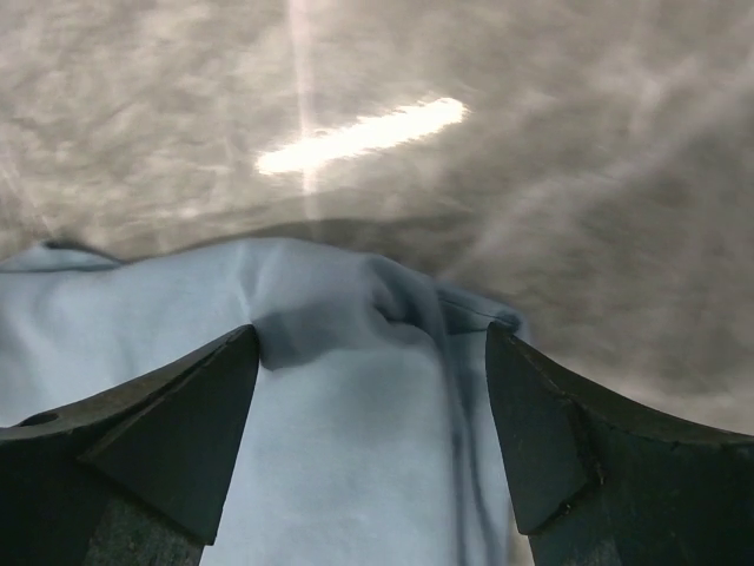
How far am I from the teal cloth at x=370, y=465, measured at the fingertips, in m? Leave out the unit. 0.048
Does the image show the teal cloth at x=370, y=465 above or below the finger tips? below
